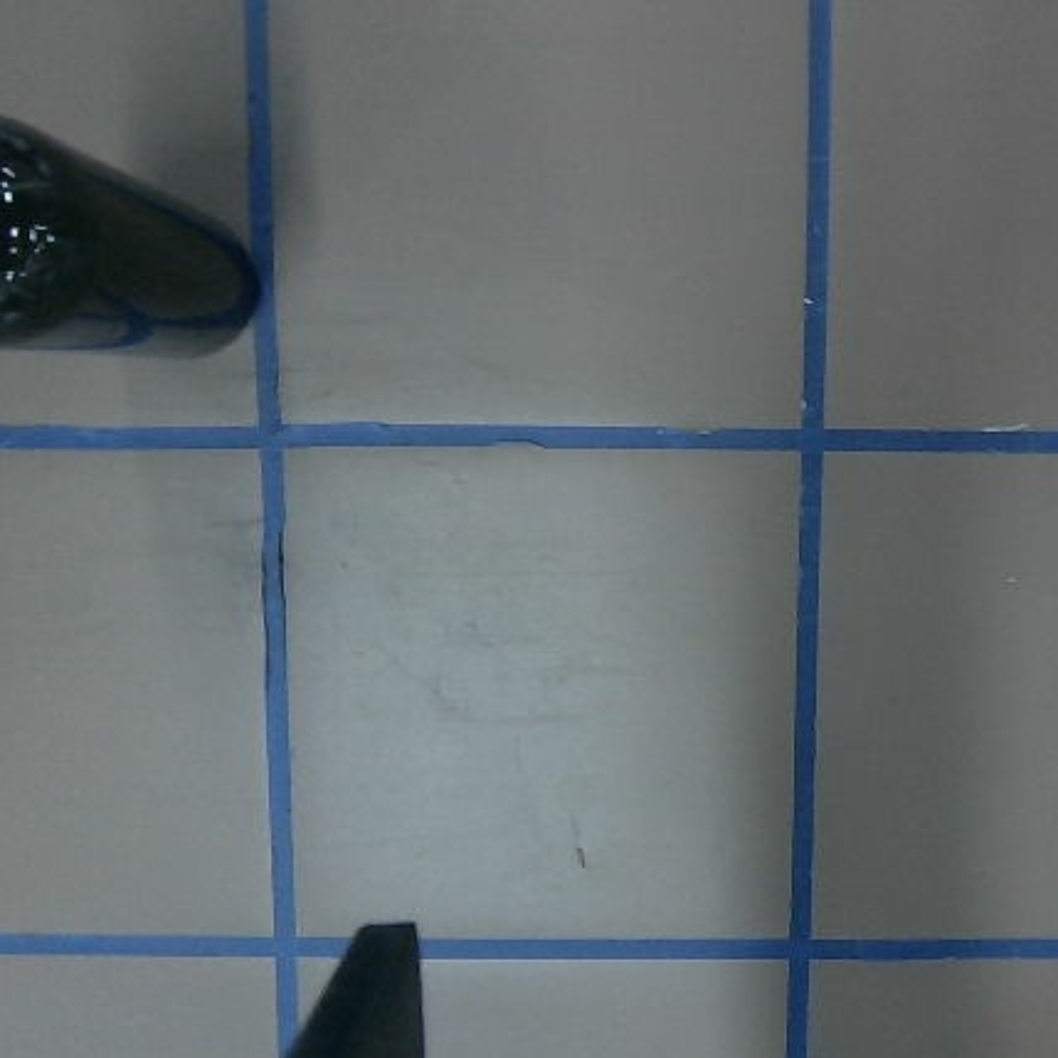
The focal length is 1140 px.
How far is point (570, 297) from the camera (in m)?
0.499
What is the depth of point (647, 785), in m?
0.525
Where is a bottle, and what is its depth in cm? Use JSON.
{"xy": [16, 242], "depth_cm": 33.6}
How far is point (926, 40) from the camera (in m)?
0.489
